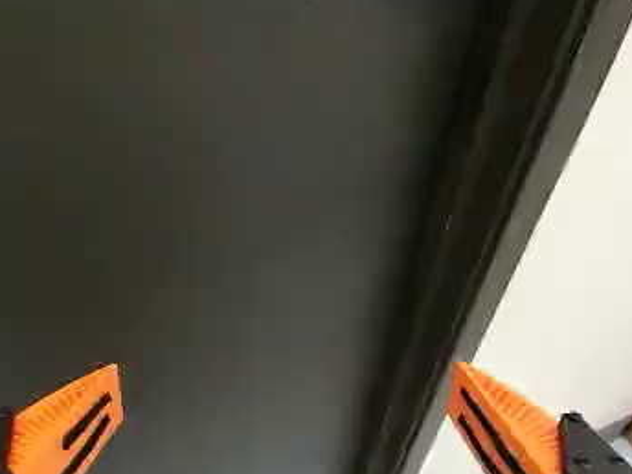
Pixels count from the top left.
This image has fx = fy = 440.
Guess how far the surface at (81, 65) is from the lens.
Answer:
Approximately 269 millimetres.
Could you check which is nearer to the camera, the surface at (193, 186) or the surface at (563, 443)?
Answer:
The surface at (563, 443).
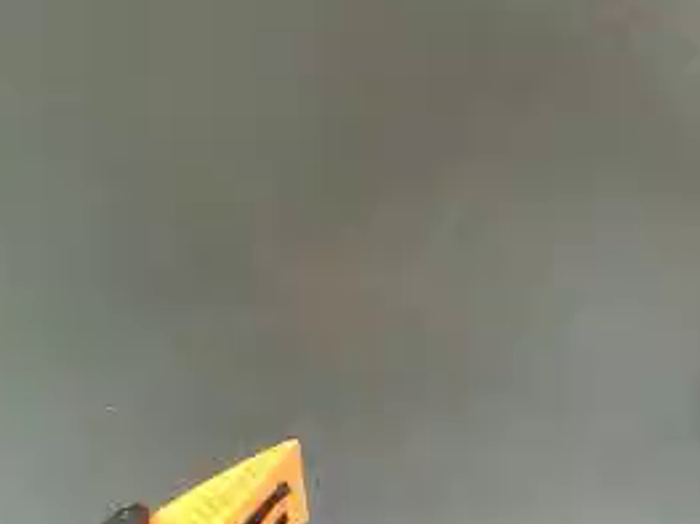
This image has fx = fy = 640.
Guess how far the surface at (371, 222) is from the lens.
Answer:
Approximately 165 millimetres.
Could you check which is nearer to the camera, the surface at (256, 379) or the surface at (413, 30)?
Answer:
The surface at (413, 30).
